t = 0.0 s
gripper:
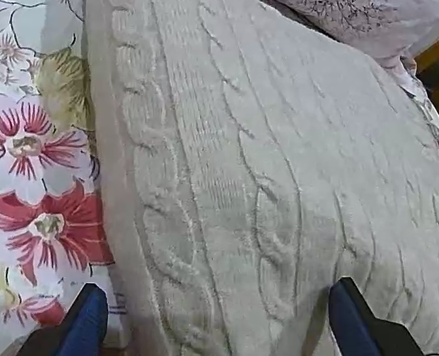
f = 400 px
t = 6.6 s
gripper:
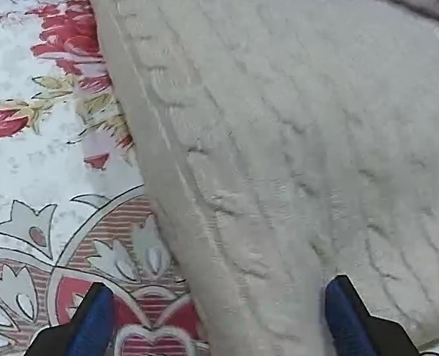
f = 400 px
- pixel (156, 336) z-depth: 12.3 centimeters
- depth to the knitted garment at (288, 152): 12.1 centimeters
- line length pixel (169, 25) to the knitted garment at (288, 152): 6.9 centimeters
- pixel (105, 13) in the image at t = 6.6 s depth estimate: 16.0 centimeters
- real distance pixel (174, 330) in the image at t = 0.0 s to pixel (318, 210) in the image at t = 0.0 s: 6.0 centimeters
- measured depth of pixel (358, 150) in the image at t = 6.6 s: 13.4 centimeters
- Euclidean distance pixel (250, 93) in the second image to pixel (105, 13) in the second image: 8.0 centimeters
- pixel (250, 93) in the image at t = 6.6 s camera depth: 13.0 centimeters
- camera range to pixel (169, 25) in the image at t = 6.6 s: 14.5 centimeters
